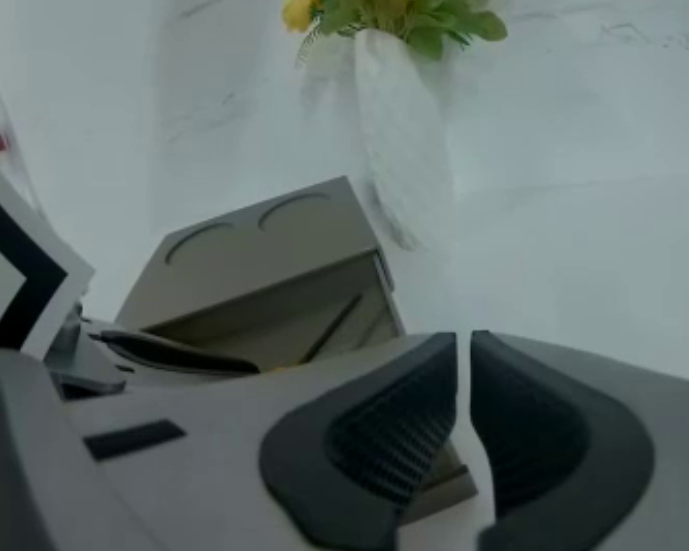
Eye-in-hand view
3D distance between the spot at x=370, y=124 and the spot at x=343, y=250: 0.10 metres
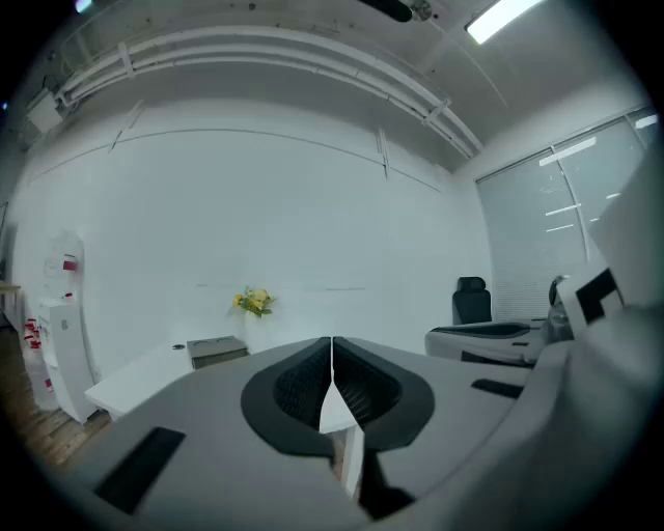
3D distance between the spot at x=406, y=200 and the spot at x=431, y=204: 0.39 metres
